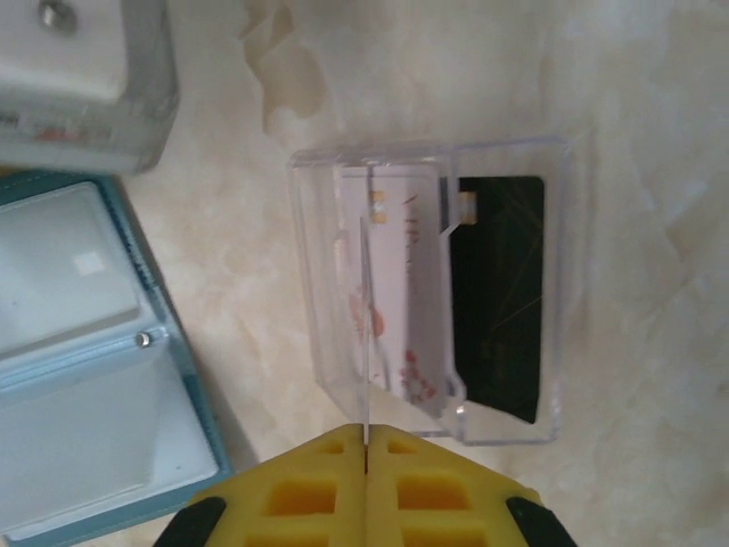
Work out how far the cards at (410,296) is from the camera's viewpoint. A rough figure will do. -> 15 cm.
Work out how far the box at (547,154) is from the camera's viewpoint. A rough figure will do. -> 19 cm.
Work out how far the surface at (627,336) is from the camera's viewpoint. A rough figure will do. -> 22 cm.
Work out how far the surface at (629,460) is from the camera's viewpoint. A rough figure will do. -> 24 cm.
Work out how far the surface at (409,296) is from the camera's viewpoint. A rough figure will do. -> 15 cm.
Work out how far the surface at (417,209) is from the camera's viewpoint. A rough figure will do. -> 14 cm.
